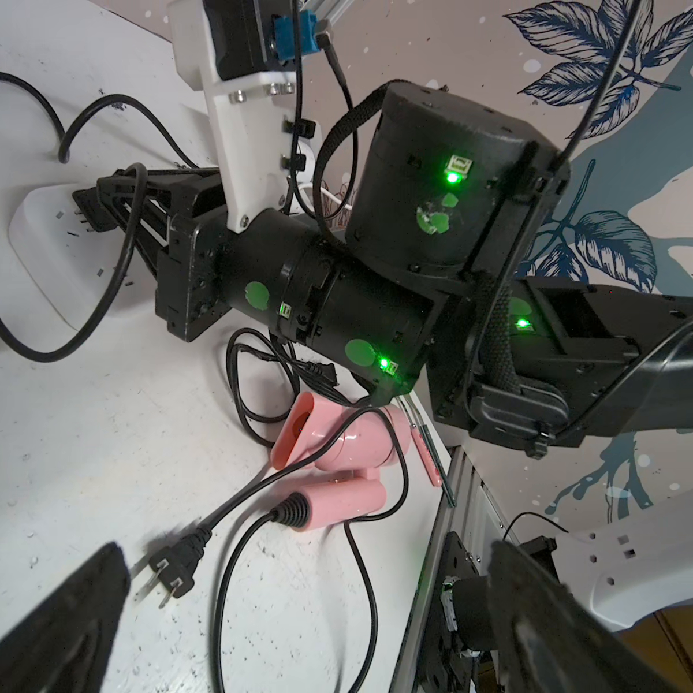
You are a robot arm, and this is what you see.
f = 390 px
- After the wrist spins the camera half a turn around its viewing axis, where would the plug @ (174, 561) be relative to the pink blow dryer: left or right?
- Right
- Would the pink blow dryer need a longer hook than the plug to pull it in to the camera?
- Yes
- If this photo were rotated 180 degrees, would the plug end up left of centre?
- No
